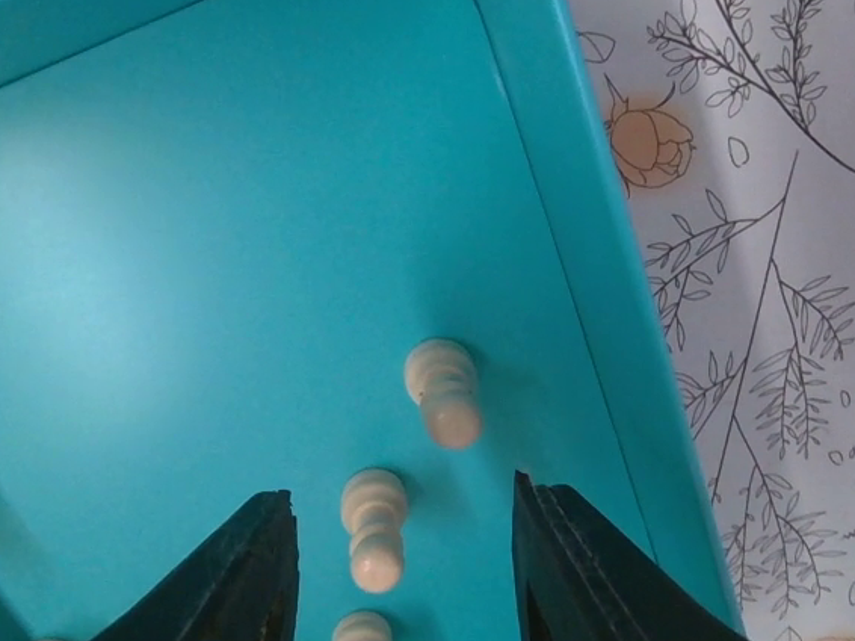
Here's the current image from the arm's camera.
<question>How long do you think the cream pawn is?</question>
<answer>1.1 inches</answer>
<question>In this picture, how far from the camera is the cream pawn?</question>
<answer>5.4 inches</answer>
